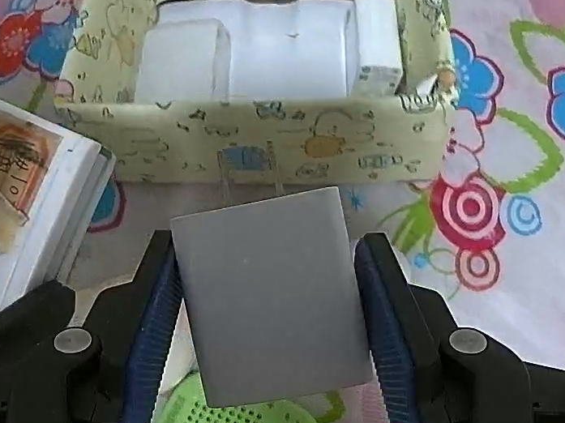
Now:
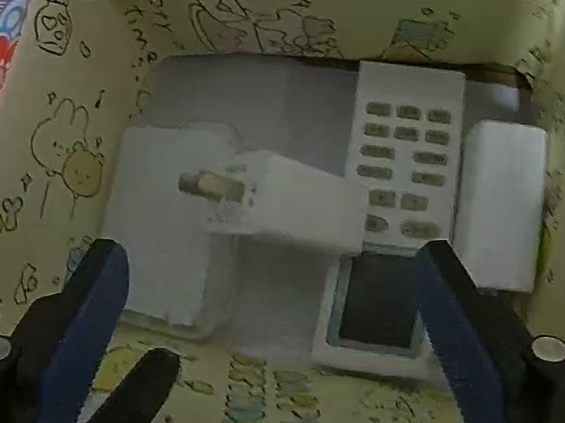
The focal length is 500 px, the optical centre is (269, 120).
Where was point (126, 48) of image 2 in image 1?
out of view
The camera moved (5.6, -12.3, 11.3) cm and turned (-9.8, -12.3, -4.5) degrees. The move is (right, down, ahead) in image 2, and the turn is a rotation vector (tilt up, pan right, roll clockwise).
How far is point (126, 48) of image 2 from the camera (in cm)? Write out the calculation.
Match in image 1: out of view, so can't triangulate
Depth ≈ 21.2 cm
